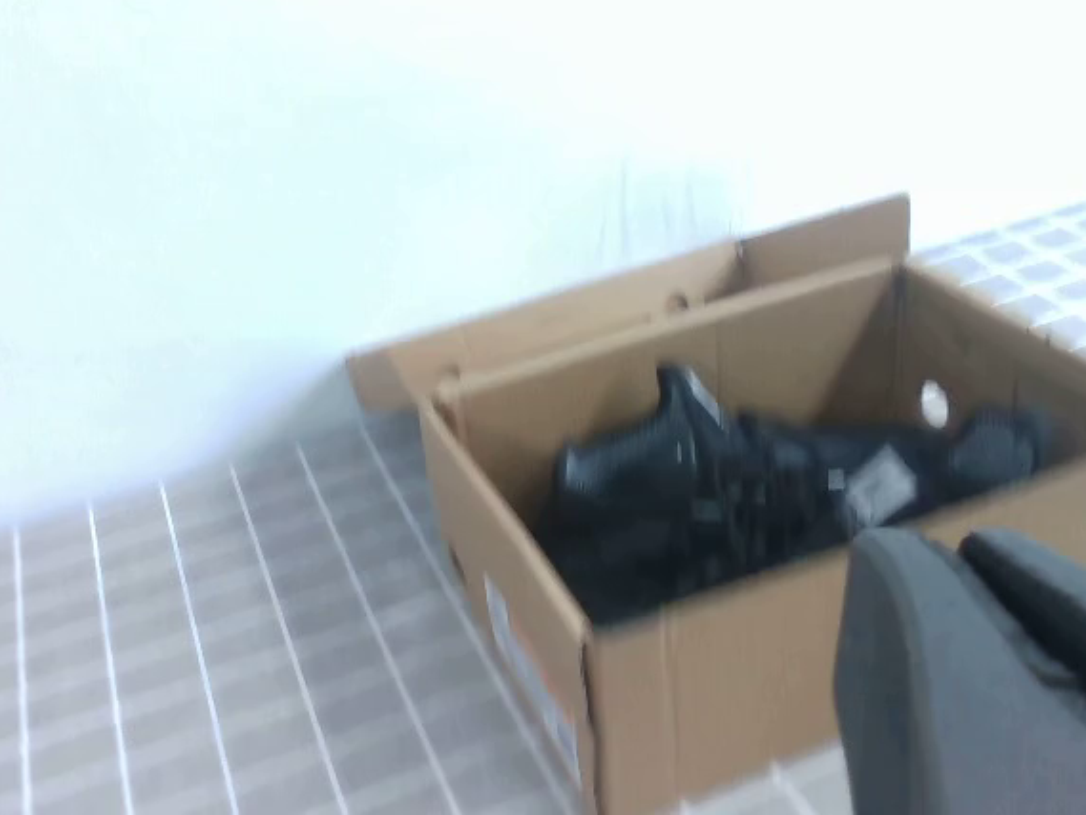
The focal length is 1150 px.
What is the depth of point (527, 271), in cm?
85.8
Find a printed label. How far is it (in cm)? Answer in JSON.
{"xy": [508, 634], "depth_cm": 58.3}
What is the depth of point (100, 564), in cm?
74.4
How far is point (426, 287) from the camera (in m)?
0.835
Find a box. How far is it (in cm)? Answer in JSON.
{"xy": [394, 375], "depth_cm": 84.5}
